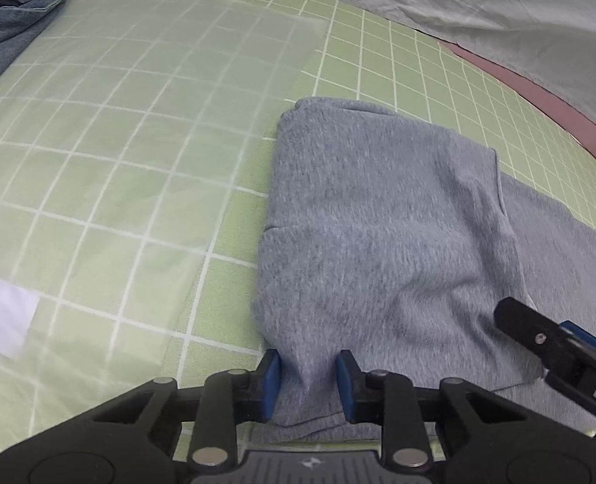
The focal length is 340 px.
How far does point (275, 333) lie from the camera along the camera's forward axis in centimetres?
14.0

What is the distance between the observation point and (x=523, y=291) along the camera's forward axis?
19.0 cm

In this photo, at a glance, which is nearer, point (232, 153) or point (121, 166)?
point (121, 166)

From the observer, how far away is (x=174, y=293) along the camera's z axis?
0.168 m

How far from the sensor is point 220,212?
0.642ft

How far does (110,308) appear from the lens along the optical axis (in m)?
0.155

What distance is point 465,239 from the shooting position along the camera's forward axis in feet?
0.665

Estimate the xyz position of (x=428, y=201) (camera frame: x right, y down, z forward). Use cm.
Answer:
(8.4, -2.8, 20.7)

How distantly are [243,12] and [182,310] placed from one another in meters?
0.324

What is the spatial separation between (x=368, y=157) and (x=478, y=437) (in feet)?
0.561

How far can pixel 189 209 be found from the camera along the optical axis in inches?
7.52

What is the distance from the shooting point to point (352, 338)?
151 mm

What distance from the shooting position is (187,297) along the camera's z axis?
0.554 ft

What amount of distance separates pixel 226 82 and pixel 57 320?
0.210m

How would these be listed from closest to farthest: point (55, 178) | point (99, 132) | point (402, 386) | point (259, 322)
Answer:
point (402, 386), point (259, 322), point (55, 178), point (99, 132)

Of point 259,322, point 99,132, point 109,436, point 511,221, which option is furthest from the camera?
point 511,221

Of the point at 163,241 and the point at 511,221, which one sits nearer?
the point at 163,241

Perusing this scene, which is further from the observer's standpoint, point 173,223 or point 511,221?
point 511,221

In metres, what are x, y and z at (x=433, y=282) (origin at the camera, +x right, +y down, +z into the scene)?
(0.075, 0.022, 0.176)

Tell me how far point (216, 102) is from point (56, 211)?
13.8cm

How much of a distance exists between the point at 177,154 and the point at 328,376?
16.3 centimetres

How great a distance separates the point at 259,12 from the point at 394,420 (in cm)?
39.7

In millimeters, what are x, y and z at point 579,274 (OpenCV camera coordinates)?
(293, 25, 259)
